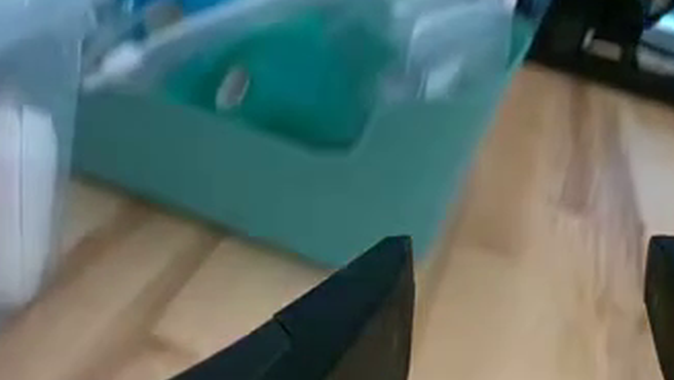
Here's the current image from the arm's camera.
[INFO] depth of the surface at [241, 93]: 13.3 inches
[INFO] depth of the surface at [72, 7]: 8.9 inches
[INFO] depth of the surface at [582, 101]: 23.8 inches
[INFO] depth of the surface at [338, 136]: 13.0 inches
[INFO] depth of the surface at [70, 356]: 11.4 inches
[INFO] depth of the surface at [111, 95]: 13.5 inches
